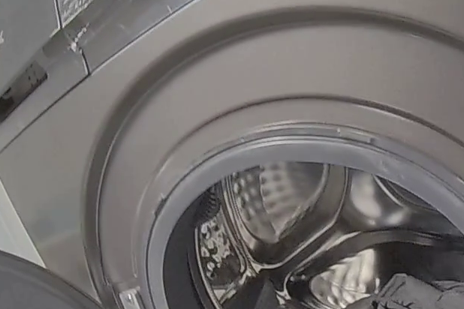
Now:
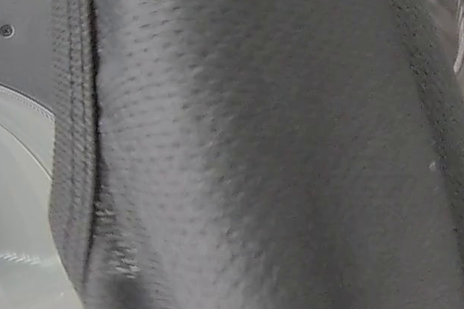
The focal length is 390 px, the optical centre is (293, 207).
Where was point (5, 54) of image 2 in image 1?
out of view
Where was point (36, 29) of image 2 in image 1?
out of view
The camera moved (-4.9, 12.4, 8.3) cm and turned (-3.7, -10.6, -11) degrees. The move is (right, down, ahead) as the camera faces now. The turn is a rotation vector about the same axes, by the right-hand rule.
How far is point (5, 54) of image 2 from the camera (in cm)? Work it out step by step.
Match in image 1: out of view, so can't triangulate
Depth by eye ≈ 22.0 cm
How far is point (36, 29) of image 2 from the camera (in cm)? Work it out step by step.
Match in image 1: out of view, so can't triangulate
Depth by eye ≈ 22.8 cm
